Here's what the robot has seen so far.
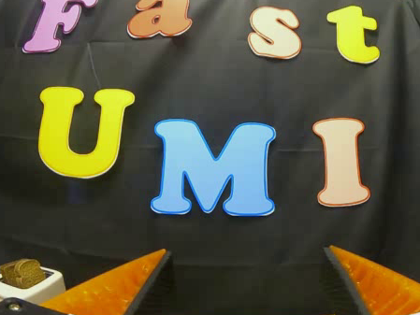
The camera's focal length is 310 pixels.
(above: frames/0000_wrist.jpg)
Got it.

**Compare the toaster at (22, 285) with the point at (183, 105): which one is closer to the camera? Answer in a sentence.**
Between the toaster at (22, 285) and the point at (183, 105), the one that comes first in depth is the toaster at (22, 285).

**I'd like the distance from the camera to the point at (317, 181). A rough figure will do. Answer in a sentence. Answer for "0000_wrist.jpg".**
The estimated depth of the point at (317, 181) from the camera is 34 in.

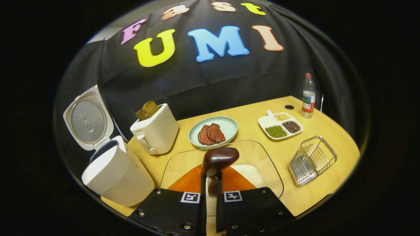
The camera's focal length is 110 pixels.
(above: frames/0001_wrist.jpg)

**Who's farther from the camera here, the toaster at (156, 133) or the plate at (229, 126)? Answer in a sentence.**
In this photo, of the toaster at (156, 133) and the plate at (229, 126), the more distant one is the plate.

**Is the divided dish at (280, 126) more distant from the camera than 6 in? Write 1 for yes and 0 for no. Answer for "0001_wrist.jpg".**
1

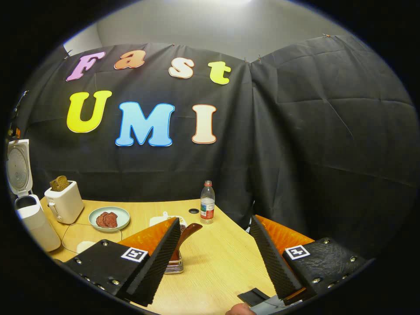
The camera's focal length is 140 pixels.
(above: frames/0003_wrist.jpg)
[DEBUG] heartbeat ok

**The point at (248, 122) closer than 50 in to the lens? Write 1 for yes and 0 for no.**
1

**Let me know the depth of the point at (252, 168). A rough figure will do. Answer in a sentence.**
The camera sees the point at (252, 168) at a depth of 35 in.

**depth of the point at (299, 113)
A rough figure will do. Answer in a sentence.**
From where the picture was taken, the point at (299, 113) is about 25 in away.

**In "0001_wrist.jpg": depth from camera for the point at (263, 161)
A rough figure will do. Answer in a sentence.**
Judging by eye, the point at (263, 161) is 10 in from the camera.

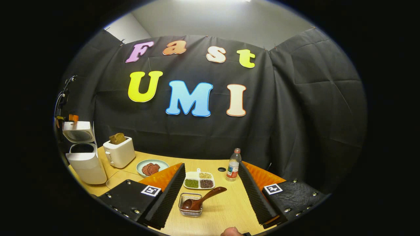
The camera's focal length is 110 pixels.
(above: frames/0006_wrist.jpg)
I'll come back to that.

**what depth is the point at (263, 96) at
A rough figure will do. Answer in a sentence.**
The picture puts the point at (263, 96) at a depth of 33 in.

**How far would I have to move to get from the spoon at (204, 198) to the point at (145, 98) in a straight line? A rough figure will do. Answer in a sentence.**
The segment joining the spoon at (204, 198) and the point at (145, 98) has a length of 34 in.

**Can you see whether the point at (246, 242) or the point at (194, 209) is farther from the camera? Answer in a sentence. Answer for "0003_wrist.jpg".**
Of the point at (246, 242) and the point at (194, 209), the camera is farther from the point at (194, 209).

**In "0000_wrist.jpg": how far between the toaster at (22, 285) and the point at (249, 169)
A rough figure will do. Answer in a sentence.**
In the real scene, the toaster at (22, 285) and the point at (249, 169) are separated by 28 in, point to point.

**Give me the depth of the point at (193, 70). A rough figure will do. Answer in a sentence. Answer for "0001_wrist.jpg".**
The z-distance from the camera to the point at (193, 70) is 24 in.

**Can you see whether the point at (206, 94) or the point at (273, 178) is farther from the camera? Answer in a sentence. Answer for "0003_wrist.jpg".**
As for the point at (206, 94) and the point at (273, 178), the farther away is the point at (206, 94).

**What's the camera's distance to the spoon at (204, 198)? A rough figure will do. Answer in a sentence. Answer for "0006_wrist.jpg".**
Along the camera's viewing axis, the spoon at (204, 198) is 9 in out.

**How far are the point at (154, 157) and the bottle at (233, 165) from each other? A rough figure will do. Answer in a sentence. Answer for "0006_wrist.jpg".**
A string stretched from the point at (154, 157) to the bottle at (233, 165) would measure 22 in.

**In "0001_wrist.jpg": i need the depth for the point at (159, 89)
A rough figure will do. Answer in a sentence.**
The camera sees the point at (159, 89) at a depth of 26 in.

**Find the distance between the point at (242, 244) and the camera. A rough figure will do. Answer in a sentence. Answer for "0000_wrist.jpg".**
Looking through the camera, the point at (242, 244) is about 34 in away.

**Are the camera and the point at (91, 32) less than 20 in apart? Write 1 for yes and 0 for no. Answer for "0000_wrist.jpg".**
0

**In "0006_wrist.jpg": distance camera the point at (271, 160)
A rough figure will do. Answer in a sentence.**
The distance between the camera and the point at (271, 160) comes out to 28 in.

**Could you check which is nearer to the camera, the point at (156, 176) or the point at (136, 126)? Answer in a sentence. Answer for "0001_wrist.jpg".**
Comparing the point at (156, 176) with the point at (136, 126), the nearer to the camera is the point at (156, 176).

